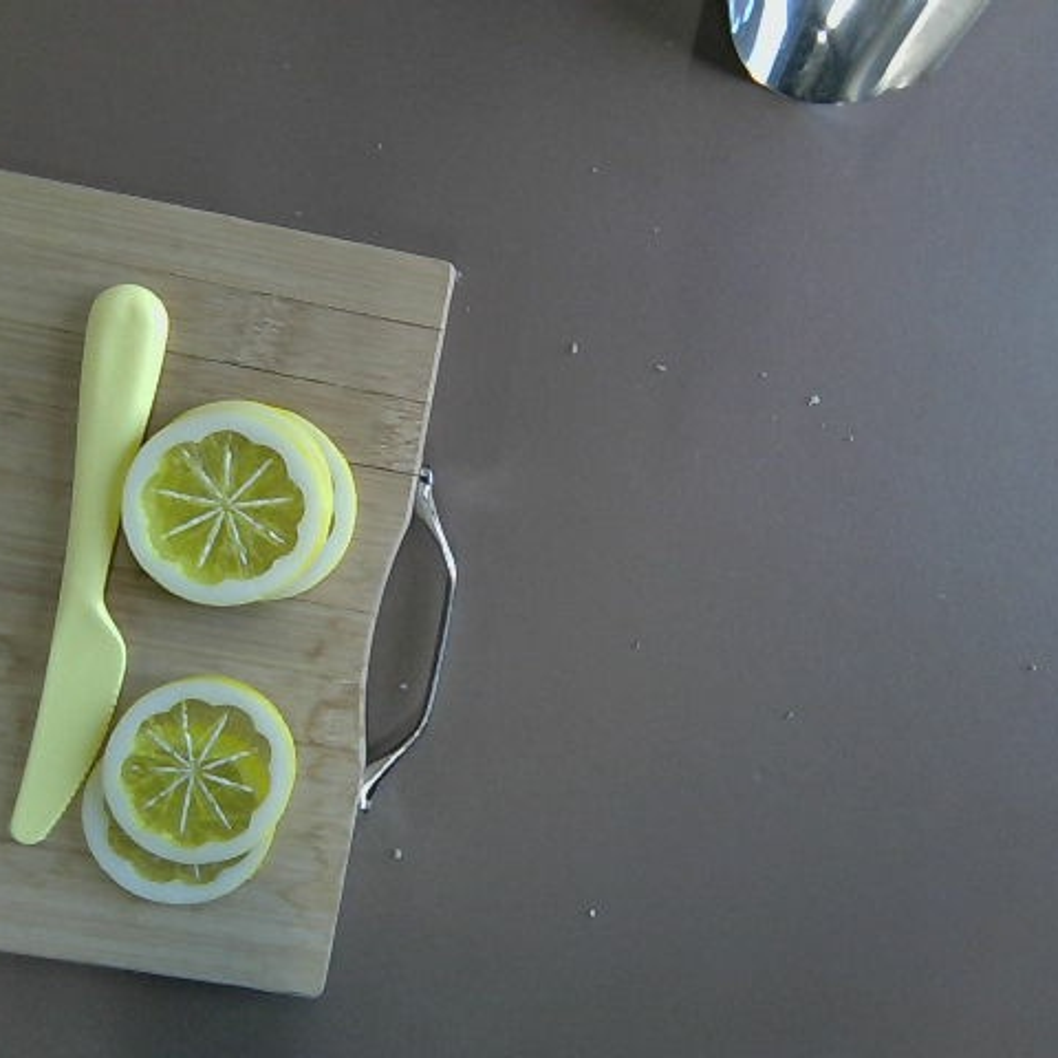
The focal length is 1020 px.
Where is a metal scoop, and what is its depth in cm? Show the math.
Location: (845, 42)
Edges: (732, 51), (951, 51)
Span in the image = 951 - 732 = 219 px
Actual span ≈ 6.5 cm
Depth = focal length × actual span / span in the image = 1020 × 6.5 / 219 = 30.3 cm
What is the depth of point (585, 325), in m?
0.33
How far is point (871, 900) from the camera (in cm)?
35.9
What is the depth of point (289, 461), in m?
0.30
